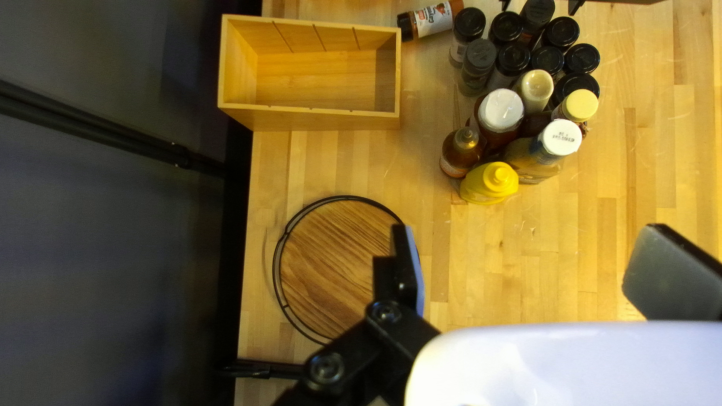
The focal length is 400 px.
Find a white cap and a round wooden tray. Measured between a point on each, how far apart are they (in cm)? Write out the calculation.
White cap: at (502, 106), depth ≈ 51.1 cm
Round wooden tray: at (337, 234), depth ≈ 65.4 cm
Difference across the image ≈ 28.3 cm
Depth difference = 65.4 − 51.1 = 14.3 cm
Distance = √(difference across the image² + depth difference²) = √(28.3² + 14.3²) = 31.7 cm
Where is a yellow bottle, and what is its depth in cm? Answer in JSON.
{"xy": [490, 182], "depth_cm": 51.8}
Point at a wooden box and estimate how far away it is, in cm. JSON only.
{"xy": [309, 76], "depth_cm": 70.1}
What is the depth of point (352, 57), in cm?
69.2
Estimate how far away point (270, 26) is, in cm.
62.0
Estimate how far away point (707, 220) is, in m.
0.60
